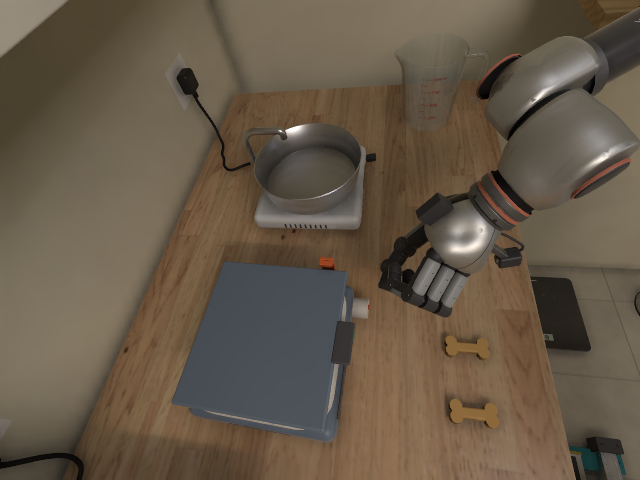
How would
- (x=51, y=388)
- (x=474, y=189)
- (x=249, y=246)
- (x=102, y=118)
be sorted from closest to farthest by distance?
(x=474, y=189)
(x=51, y=388)
(x=102, y=118)
(x=249, y=246)

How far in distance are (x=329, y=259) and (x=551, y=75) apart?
299 mm

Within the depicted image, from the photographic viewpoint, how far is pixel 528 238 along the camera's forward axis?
1330mm

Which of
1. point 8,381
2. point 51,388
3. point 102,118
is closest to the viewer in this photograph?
point 8,381

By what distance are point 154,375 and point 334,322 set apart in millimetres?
297

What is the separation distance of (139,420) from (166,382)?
56 millimetres

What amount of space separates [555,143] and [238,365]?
388 mm

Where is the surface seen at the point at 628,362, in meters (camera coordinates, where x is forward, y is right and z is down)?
(1.219, 1.102, 0.437)

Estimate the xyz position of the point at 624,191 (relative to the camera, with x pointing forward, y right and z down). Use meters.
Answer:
(1.071, 0.956, -0.152)

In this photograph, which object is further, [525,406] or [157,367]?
[157,367]

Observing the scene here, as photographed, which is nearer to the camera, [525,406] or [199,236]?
[525,406]

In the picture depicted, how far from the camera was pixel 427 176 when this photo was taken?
0.647m

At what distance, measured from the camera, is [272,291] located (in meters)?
0.450

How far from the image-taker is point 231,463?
0.429 meters

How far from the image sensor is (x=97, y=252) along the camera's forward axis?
19.47 inches

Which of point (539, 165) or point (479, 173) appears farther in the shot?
point (479, 173)

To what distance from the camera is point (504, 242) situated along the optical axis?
545 mm

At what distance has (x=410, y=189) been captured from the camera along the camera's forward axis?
0.635 m

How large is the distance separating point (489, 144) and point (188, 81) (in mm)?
600

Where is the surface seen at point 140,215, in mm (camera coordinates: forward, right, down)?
(578, -304, -41)

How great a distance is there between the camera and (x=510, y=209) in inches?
12.63

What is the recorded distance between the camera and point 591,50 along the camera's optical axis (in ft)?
0.962

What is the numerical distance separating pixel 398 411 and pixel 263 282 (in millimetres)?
240
